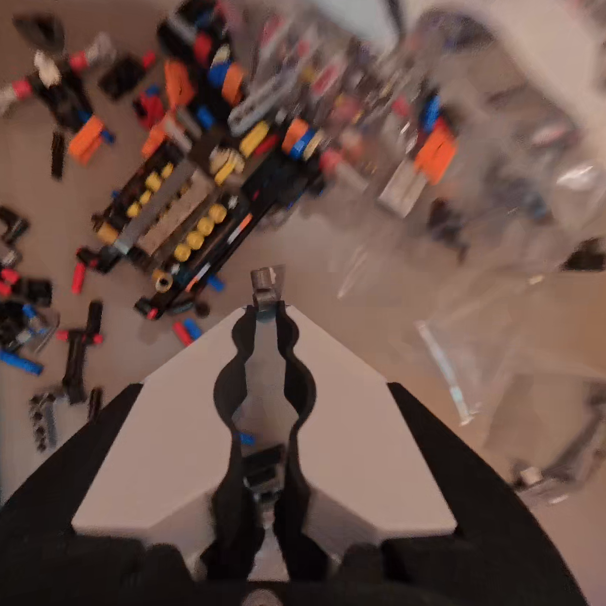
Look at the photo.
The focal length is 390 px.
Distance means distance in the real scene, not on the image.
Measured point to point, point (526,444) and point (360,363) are 0.163 metres apart.
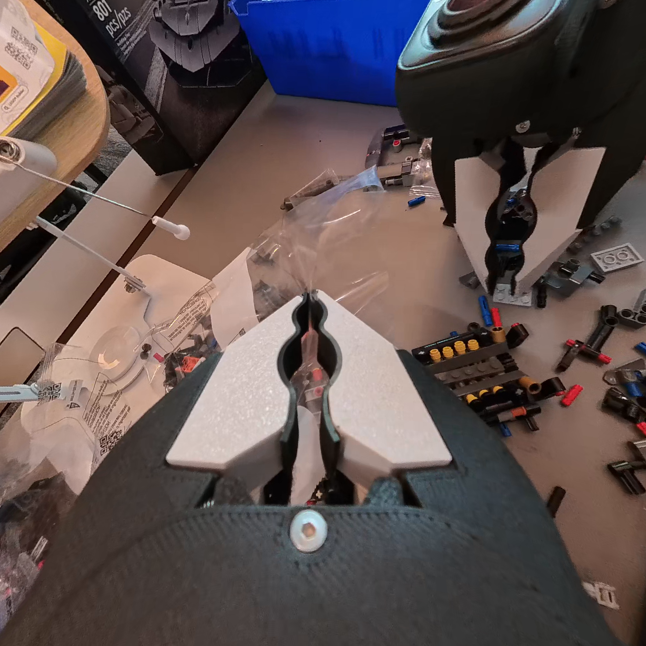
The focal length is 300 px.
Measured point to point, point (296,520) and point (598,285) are 0.265 metres apart.
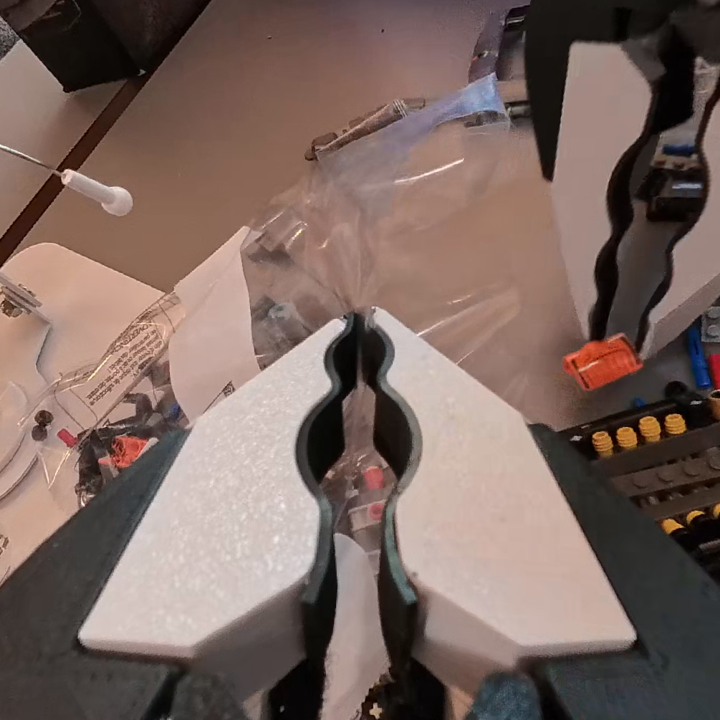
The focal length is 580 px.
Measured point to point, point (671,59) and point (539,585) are 0.164 metres apart.
